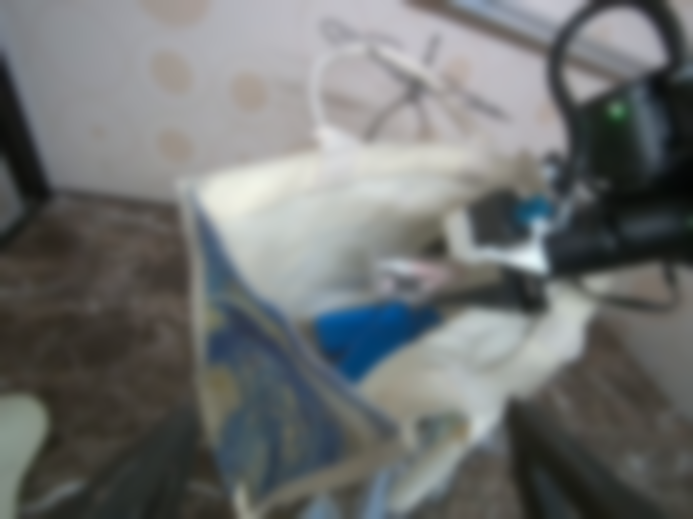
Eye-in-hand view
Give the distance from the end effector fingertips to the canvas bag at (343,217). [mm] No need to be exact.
202 millimetres
